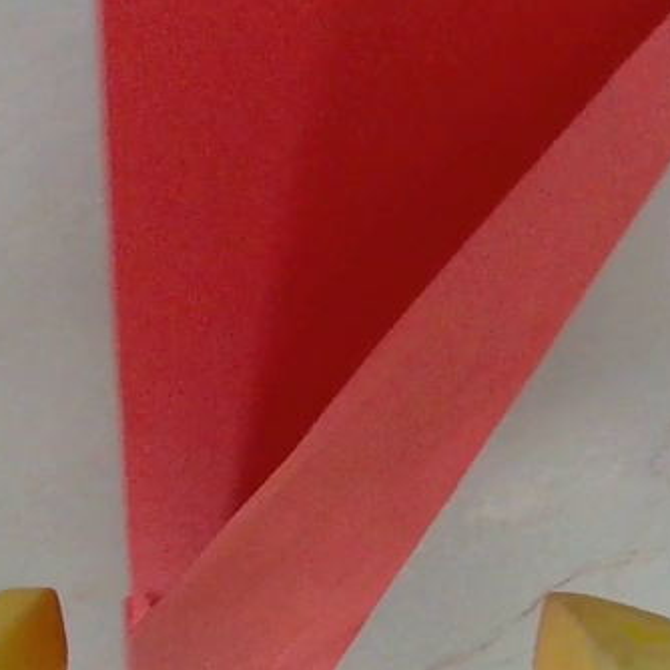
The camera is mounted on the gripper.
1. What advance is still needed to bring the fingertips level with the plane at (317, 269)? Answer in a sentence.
For the fingertips to be even with the plane at (317, 269), the arm must advance 1.6 inches.
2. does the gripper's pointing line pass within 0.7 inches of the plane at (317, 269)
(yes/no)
no
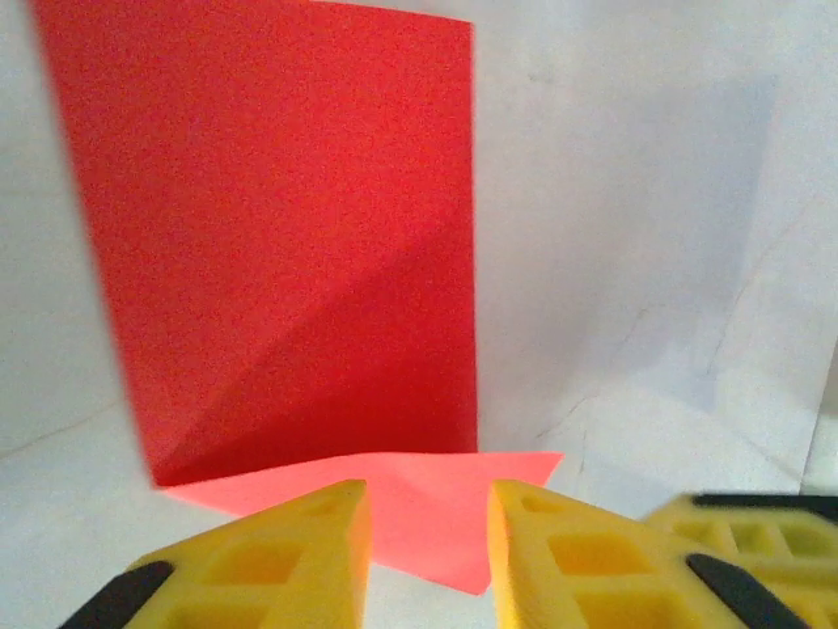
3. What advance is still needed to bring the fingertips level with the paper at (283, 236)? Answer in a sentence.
For the fingertips to be even with the paper at (283, 236), the arm must advance 1.8 inches.
